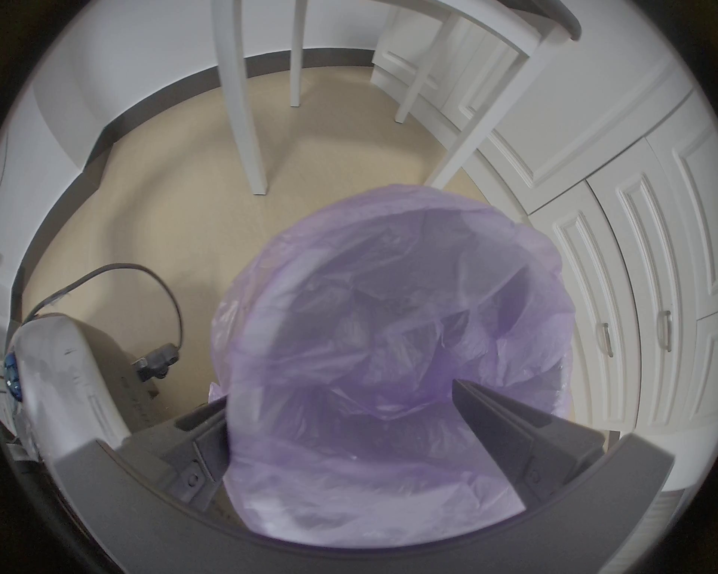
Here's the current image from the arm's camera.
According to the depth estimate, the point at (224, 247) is 30.2 centimetres from the camera.
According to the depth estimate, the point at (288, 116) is 41.8 centimetres from the camera.
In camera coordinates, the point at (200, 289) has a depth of 27.6 centimetres.
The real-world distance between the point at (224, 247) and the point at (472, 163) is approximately 66.6 centimetres.
